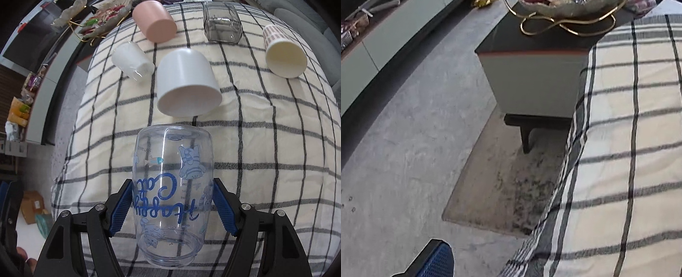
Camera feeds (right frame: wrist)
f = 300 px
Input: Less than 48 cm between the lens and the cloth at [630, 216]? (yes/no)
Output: yes
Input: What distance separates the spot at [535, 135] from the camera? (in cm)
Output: approximately 101.6 cm
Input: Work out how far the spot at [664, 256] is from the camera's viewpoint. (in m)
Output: approximately 0.212 m
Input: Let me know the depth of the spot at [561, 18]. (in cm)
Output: approximately 60.2 cm
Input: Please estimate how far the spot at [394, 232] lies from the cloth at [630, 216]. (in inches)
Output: approximately 35.2 in
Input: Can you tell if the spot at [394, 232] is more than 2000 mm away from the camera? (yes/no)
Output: no
